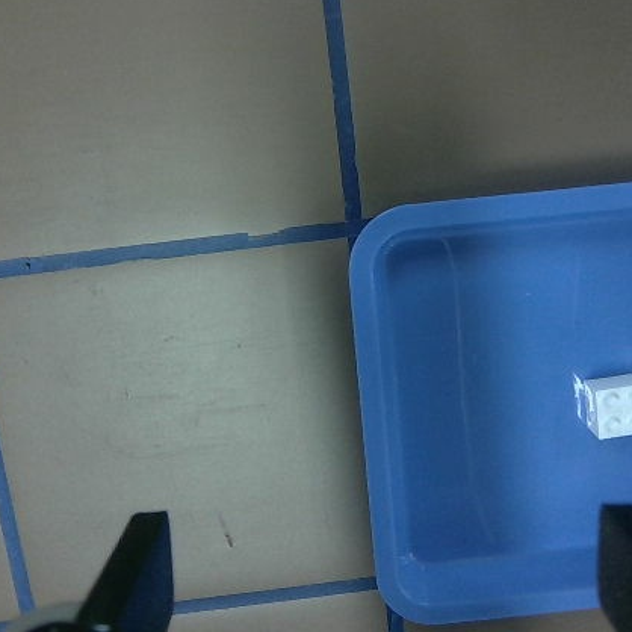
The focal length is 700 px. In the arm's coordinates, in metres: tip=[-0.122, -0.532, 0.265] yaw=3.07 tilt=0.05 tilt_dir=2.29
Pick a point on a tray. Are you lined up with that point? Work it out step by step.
Tray: pixel (496, 298)
Spot straight below the gripper: (331, 299)
Gap right in the image ~ 0.101 m
Gap up in the image ~ -0.002 m
Image right, in the arm's axes = (cos(yaw), sin(yaw)) = (cos(3.07), sin(3.07)) = (-0.997, 0.072)
Image up, in the arm's axes = (-sin(yaw), cos(yaw)) = (-0.072, -0.997)
Move = gap right * image right + gap up * image up = 0.101 * (-0.997, 0.072) + (-0.002) * (-0.072, -0.997) = (-0.101, 0.009) m
Target = tip + move = (-0.122, -0.532) + (-0.101, 0.009) = (-0.223, -0.523) m
Distance to move = sqrt((-0.101)**2 + 0.009**2) = 0.101 m
Lined up (within 0.02 m)? 0.101 >= 0.02, so no
